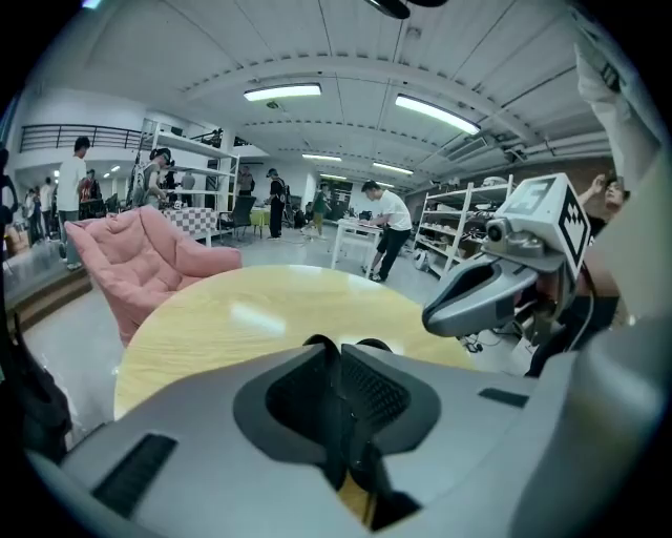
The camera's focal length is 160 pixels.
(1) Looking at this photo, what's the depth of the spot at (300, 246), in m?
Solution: 3.61 m from the camera.
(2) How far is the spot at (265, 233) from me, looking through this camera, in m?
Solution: Approximately 4.17 m.
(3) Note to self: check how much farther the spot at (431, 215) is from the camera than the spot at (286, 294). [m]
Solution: Depth difference is 3.88 m.
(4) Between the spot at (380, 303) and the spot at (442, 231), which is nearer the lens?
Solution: The spot at (380, 303) is the nearer one.
